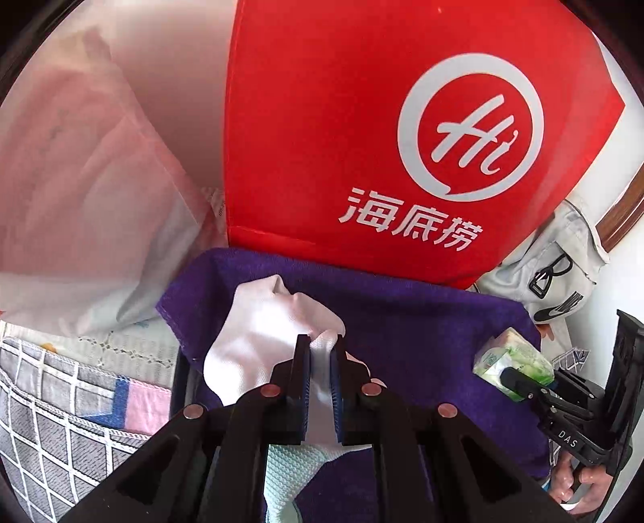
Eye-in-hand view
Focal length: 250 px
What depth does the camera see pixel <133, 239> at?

About 10.0 centimeters.

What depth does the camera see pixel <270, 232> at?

About 14.8 centimeters.

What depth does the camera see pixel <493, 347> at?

About 18.1 centimeters.

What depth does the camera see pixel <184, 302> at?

About 12.3 centimeters.

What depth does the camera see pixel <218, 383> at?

About 10.1 centimeters.

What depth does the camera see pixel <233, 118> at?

About 8.4 centimeters.

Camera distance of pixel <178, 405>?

About 10.7 centimeters.

